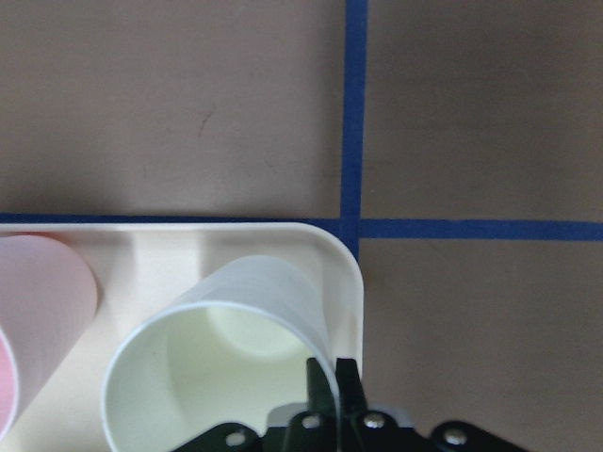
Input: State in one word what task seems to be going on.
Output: Grasping
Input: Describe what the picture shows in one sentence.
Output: A black gripper is at the rim of a white cup lying on its side in a white tray beside a pink cup, on a brownish-grey surface marked with crossing blue lines.
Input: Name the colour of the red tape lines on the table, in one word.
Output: Blue
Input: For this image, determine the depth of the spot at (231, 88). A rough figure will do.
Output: 203 mm.
